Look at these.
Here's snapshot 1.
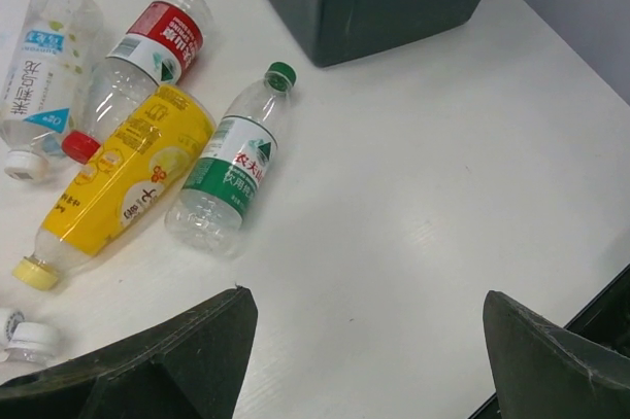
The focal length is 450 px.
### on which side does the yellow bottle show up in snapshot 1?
Left

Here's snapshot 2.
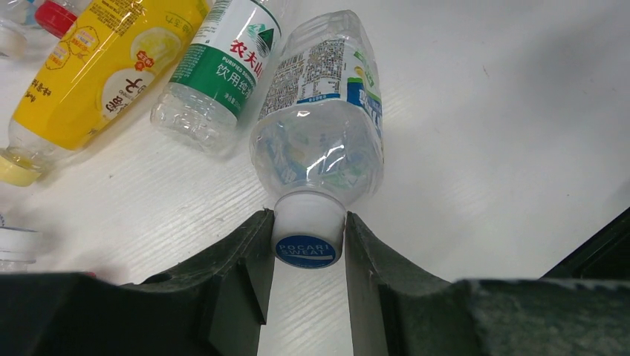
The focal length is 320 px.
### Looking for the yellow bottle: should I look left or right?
Left

